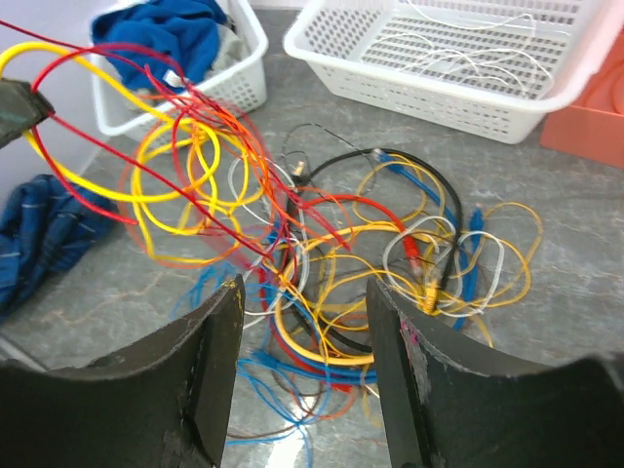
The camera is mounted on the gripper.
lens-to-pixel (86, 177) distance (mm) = 651
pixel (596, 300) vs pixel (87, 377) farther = pixel (596, 300)
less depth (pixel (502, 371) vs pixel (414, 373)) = pixel (502, 371)
